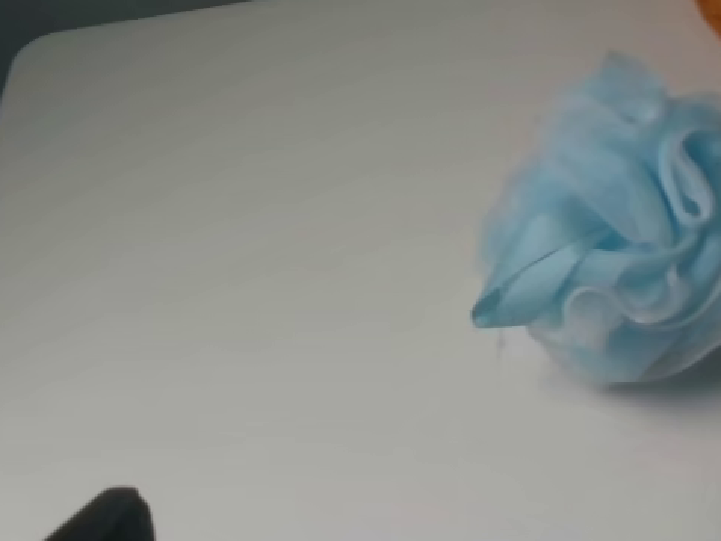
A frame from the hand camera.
the blue bath pouf at x=638, y=263 depth (from camera):
361 mm
the spot at x=691, y=312 depth (from camera):
371 mm
the spot at x=301, y=257 depth (from camera):
516 mm
the spot at x=85, y=277 depth (from camera):
533 mm
the spot at x=79, y=176 depth (from camera):
590 mm
the spot at x=620, y=516 depth (from camera):
391 mm
camera depth of the spot at x=200, y=176:
573 mm
the spot at x=117, y=126 depth from viewpoint:
617 mm
